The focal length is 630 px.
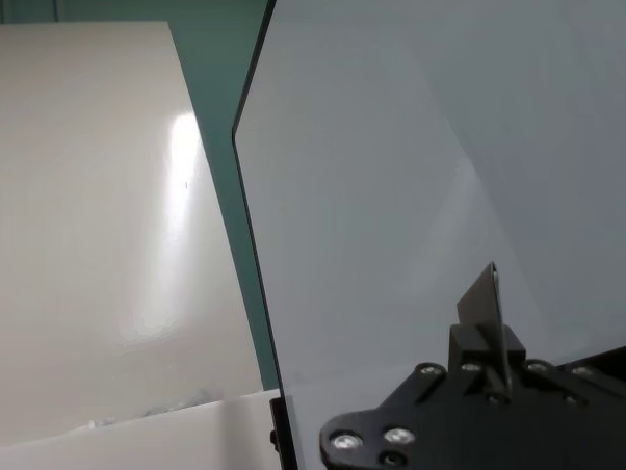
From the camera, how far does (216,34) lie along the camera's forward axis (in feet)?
6.122

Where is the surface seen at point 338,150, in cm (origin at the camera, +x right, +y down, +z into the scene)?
(2.3, -7.7, 56.9)

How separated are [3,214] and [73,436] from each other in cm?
54.3

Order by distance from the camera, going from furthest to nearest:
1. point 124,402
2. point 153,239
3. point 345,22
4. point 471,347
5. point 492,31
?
point 153,239
point 124,402
point 345,22
point 492,31
point 471,347

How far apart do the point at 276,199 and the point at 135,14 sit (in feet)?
4.196

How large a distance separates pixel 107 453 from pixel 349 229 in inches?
24.80

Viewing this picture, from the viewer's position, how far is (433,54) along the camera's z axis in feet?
1.349

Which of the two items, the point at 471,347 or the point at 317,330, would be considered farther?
the point at 317,330

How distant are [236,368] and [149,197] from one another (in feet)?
1.476

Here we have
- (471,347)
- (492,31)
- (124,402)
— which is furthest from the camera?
(124,402)

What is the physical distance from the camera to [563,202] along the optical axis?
319mm

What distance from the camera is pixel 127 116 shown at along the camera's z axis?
1540 millimetres

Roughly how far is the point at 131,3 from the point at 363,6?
152.3 centimetres

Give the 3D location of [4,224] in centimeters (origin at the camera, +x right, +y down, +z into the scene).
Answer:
(-61.9, -2.2, 128.5)

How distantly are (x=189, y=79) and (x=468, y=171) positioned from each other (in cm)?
149.1

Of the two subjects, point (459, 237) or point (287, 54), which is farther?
point (287, 54)

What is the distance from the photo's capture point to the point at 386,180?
486 mm

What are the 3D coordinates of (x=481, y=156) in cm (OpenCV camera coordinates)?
(10.0, -4.7, 37.4)

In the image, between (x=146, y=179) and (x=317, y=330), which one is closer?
(x=317, y=330)

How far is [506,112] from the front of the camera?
0.350 m

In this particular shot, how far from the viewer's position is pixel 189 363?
1196mm

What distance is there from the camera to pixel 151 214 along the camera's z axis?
4.536 feet

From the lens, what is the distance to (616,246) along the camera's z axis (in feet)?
0.948
